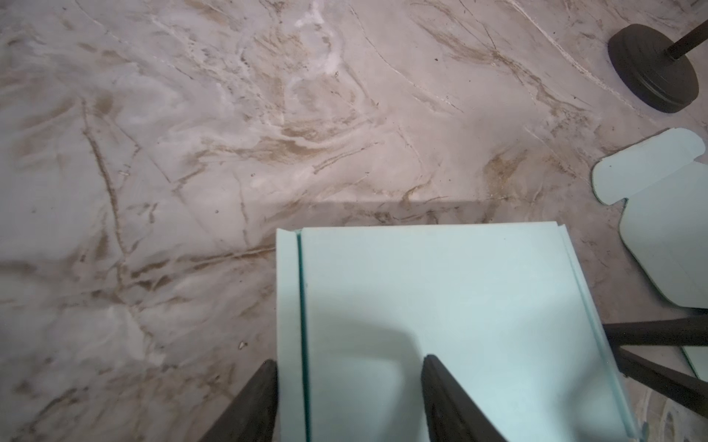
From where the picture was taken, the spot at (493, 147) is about 20.7 cm away.
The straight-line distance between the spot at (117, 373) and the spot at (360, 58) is 23.8 cm.
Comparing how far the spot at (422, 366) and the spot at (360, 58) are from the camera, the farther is the spot at (360, 58).
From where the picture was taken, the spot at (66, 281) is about 11.5 cm away.
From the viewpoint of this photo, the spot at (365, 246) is 10.9 cm away.
